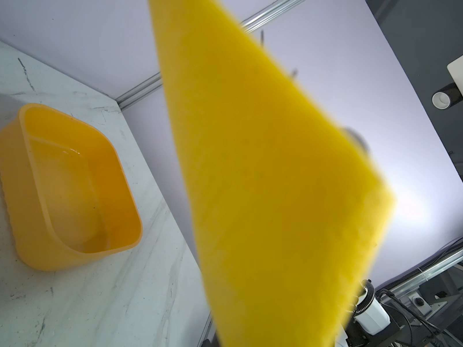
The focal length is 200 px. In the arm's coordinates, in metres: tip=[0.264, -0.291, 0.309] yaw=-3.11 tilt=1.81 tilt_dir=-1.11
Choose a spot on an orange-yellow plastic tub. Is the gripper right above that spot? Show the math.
Orange-yellow plastic tub: at (71, 206)
Going straight down, the gripper lands: below the picture
Error right in the picture ≈ -0.167 m
Error up in the picture ≈ 0.250 m
Picture right, in the arm's axes = (cos(yaw), sin(yaw)) = (cos(-3.11), sin(-3.11)) = (-1.000, -0.032)
Picture up, in the arm's axes = (-sin(yaw), cos(yaw)) = (0.032, -1.000)
Move = error right × picture right + error up × picture up = -0.167 × (-1.000, -0.032) + 0.250 × (0.032, -1.000) = (0.175, -0.245) m
Target = tip + move = (0.264, -0.291) + (0.175, -0.245) = (0.439, -0.536) m
Distance to move = √(0.175² + (-0.245)²) = 0.301 m
Lined up (within 0.02 m)? 0.301 ≥ 0.02, so no
